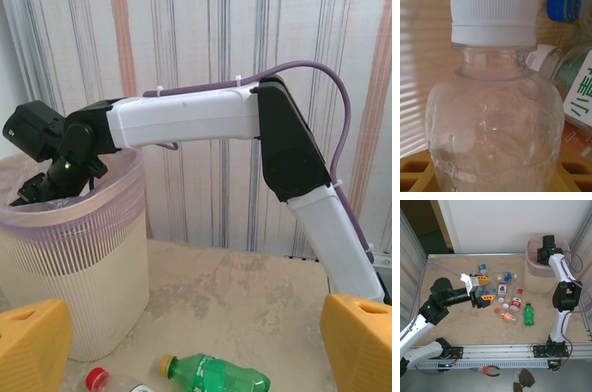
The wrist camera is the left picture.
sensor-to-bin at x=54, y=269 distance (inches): 16
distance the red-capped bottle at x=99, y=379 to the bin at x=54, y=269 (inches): 7
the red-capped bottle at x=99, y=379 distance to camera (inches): 18
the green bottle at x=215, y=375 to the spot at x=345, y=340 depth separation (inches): 14
